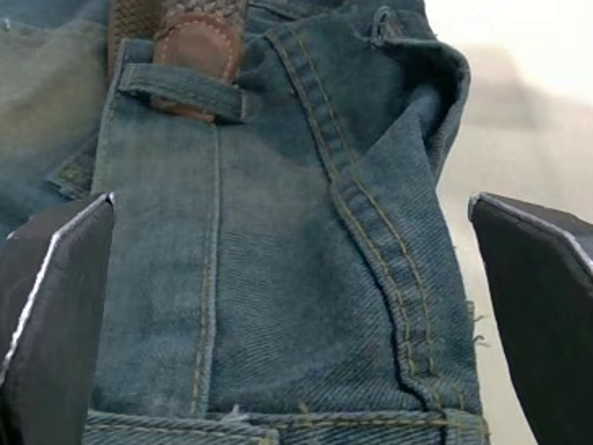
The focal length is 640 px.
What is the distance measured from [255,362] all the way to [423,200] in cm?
6.8

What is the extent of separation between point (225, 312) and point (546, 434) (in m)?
0.106

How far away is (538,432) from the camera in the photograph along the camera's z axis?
83 millimetres

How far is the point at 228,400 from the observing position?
156mm

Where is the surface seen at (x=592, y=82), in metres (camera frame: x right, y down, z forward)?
(0.126, -0.060, 0.281)

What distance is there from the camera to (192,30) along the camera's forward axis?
23.2 cm

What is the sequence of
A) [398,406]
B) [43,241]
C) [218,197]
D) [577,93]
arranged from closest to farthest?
[43,241], [398,406], [218,197], [577,93]

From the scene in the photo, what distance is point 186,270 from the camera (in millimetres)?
185

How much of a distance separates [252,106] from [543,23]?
0.541ft

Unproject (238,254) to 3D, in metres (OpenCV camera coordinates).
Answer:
(-0.017, 0.009, 0.190)

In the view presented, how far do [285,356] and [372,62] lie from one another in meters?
0.124

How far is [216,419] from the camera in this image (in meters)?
0.149

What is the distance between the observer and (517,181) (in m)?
0.238

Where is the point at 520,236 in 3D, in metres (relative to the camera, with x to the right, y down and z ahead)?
(0.029, 0.002, 0.086)

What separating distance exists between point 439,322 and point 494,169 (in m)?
0.097

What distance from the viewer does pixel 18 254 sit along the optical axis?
0.237 ft

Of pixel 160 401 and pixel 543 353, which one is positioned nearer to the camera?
pixel 543 353

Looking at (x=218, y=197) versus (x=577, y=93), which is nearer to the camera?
(x=218, y=197)

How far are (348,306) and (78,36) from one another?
0.180 m

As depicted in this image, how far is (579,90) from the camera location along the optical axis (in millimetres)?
276

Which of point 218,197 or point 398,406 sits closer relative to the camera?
point 398,406

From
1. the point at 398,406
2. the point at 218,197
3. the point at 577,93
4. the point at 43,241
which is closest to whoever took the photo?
the point at 43,241

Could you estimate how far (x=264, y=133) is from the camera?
9.06 inches
